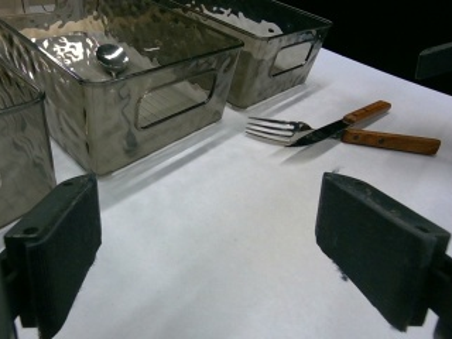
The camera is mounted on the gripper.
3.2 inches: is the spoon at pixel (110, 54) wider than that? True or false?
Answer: false
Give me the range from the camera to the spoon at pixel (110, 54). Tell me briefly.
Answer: The range from the camera to the spoon at pixel (110, 54) is 34 centimetres.
